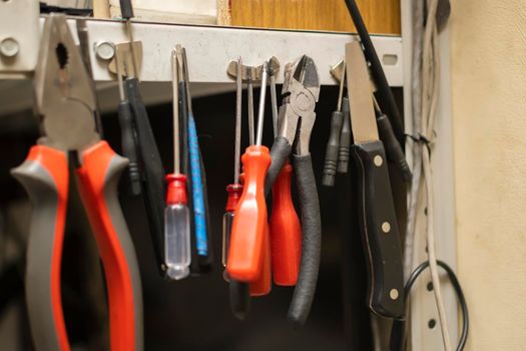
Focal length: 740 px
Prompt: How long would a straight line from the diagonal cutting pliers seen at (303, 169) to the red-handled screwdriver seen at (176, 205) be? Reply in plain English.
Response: Somewhere around 99 mm.

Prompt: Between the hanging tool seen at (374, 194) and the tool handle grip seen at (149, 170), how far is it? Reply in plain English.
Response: 165 mm

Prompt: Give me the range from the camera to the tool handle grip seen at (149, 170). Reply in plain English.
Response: It's about 496 mm away.

